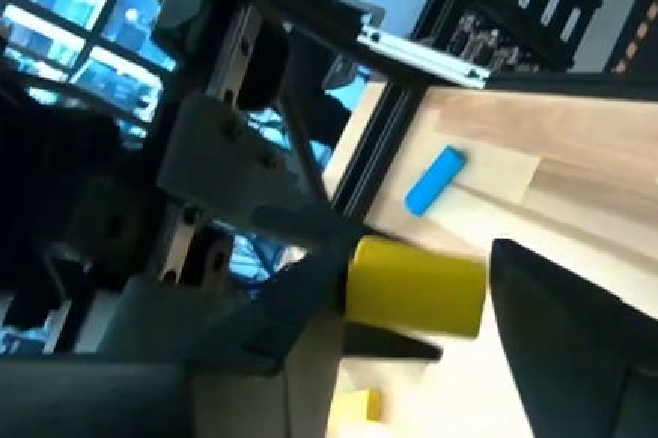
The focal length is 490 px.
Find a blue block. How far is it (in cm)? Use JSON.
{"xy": [434, 182], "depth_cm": 48.5}
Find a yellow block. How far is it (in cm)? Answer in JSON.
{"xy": [413, 288], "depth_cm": 9.3}
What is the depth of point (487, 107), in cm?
48.0
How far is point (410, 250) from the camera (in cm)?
9.9
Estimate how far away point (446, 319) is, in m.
0.09
